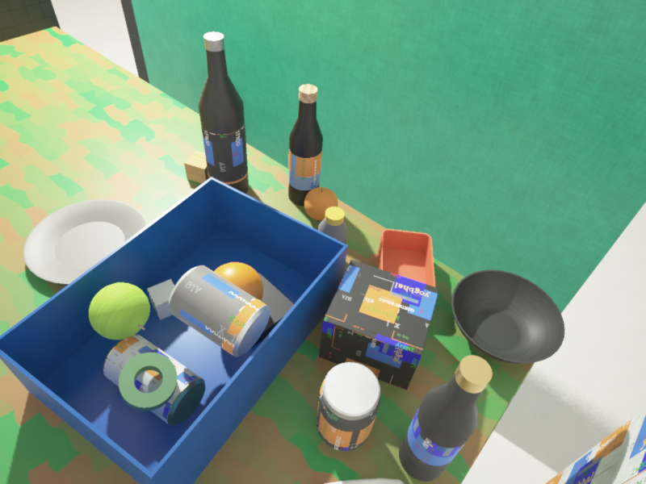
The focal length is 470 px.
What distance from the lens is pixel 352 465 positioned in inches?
23.42

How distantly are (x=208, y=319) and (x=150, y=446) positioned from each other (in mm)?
182

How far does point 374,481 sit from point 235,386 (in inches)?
8.21

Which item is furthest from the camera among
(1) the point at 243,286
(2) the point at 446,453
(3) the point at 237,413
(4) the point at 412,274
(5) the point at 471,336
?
(4) the point at 412,274

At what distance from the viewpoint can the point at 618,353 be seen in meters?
1.702

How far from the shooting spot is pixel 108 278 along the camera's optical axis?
66.4 centimetres

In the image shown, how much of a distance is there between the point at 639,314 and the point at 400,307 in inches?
64.71

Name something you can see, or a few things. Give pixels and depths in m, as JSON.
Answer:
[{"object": "plate", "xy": [79, 238], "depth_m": 0.818}, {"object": "bottle", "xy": [304, 148], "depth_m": 0.816}, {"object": "block", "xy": [196, 168], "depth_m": 0.917}]

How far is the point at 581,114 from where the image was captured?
807 mm

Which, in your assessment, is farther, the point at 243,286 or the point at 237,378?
the point at 243,286

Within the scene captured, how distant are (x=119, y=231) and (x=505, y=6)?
2.517 feet

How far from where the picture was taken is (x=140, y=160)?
97.8 centimetres

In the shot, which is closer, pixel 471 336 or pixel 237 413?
pixel 237 413

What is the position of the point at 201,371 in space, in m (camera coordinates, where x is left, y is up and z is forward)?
(0.171, -0.182, 0.665)

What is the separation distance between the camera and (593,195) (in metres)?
0.868

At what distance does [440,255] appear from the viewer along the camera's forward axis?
1214 mm

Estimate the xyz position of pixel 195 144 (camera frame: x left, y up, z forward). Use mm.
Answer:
(276, 212, 1028)

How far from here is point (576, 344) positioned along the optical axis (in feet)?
5.632
